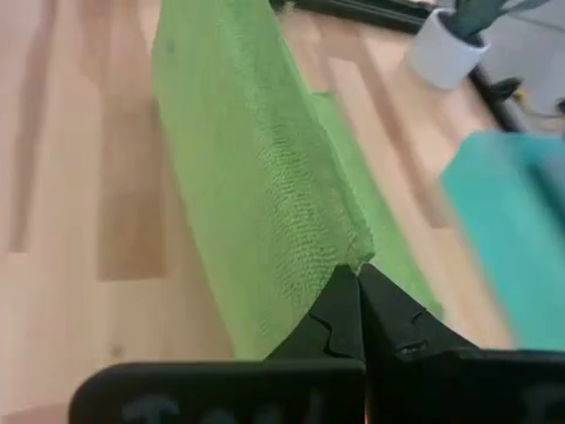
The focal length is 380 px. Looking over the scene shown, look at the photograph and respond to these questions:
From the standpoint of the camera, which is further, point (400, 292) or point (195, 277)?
point (195, 277)

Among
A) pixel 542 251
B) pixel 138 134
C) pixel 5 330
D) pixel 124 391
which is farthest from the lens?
pixel 542 251

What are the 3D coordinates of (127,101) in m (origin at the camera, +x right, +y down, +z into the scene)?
(-0.142, -0.102, 0.364)

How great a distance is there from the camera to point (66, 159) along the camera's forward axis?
0.313 metres

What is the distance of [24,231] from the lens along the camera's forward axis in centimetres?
27.3

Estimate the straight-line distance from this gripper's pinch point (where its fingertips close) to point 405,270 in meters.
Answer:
0.269

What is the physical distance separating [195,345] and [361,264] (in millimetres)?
190

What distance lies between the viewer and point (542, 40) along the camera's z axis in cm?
335.3

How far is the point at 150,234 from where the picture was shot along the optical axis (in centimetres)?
29.9

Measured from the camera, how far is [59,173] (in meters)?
0.304

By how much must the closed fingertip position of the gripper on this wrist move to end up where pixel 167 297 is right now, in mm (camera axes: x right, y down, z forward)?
(-100, 41, 169)

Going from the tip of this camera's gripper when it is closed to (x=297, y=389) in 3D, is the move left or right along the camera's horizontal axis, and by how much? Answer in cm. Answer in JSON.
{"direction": "left", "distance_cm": 1.7}

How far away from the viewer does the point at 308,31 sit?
533mm

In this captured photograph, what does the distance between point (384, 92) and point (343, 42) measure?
10.2 centimetres

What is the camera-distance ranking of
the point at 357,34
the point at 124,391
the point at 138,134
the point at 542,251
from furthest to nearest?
the point at 357,34 > the point at 542,251 > the point at 138,134 > the point at 124,391

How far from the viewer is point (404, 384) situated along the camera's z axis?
61 mm

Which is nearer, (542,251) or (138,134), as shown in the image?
(138,134)

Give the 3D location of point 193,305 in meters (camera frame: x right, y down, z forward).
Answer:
(-0.063, 0.067, 0.279)

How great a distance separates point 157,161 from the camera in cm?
33.8

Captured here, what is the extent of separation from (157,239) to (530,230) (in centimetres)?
42.8

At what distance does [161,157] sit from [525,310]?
14.43 inches

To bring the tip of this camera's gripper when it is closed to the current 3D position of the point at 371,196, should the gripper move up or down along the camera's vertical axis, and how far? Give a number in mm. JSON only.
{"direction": "up", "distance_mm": 36}

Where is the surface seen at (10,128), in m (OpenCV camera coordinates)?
(-0.212, -0.065, 0.313)

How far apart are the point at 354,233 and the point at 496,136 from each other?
0.388m

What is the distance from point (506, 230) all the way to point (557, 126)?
2.876m

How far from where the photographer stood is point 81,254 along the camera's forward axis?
0.276 meters

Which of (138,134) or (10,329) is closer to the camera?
(10,329)
